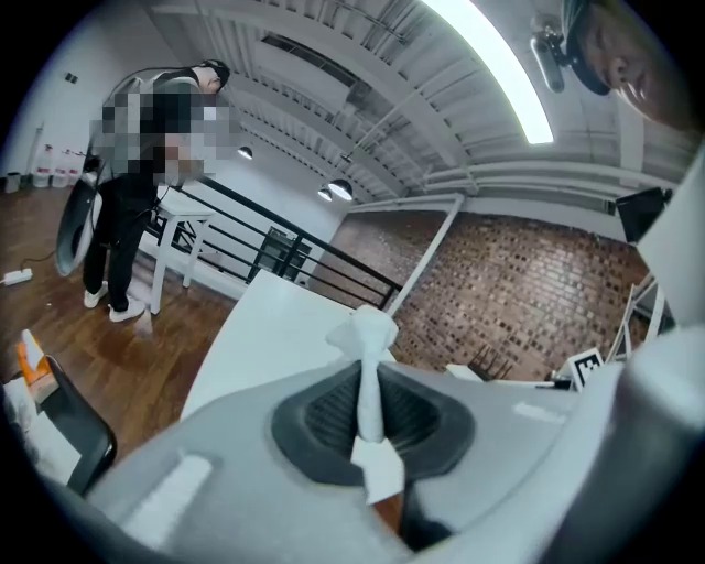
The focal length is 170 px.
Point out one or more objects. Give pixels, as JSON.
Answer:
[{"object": "thin white paper tissue", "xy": [367, 362]}]

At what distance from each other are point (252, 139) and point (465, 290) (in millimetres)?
6455

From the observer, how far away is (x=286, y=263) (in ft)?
5.350

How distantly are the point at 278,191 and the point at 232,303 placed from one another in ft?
14.572

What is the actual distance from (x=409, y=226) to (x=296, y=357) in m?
2.847

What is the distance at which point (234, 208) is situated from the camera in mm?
3747

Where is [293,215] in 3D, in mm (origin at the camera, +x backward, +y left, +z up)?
(-4849, 2025, 2036)

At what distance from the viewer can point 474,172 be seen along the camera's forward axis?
1.490 metres

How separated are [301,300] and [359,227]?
4147 mm

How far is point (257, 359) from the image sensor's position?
288mm

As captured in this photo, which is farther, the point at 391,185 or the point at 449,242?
the point at 391,185

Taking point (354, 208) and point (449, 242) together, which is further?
point (354, 208)

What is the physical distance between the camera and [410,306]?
81.41 inches

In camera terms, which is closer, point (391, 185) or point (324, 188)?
point (391, 185)

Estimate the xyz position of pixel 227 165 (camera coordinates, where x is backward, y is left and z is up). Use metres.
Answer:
(-3.602, 3.885, 3.406)

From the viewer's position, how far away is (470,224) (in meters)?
1.751

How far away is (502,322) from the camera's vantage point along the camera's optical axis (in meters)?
1.143

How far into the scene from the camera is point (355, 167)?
370.6cm
